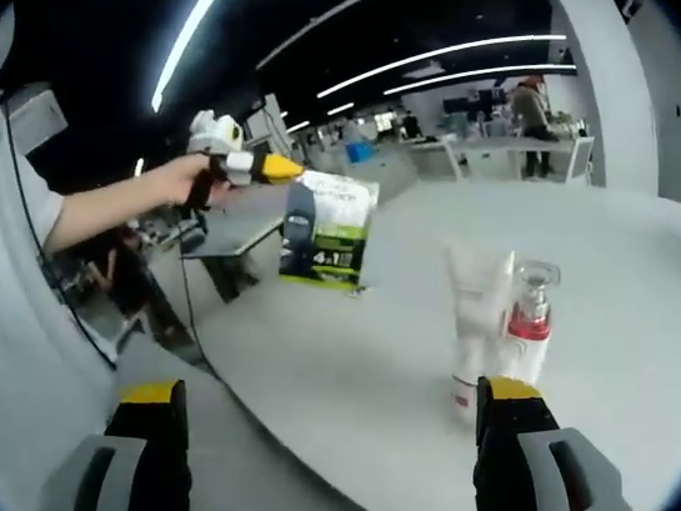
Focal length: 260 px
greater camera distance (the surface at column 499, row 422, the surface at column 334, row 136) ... The surface at column 334, row 136
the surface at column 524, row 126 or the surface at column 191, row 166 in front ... The surface at column 191, row 166
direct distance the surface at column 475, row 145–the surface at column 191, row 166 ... 9.3 feet
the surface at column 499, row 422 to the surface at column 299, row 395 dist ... 1.0 feet
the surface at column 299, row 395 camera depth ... 1.1 feet
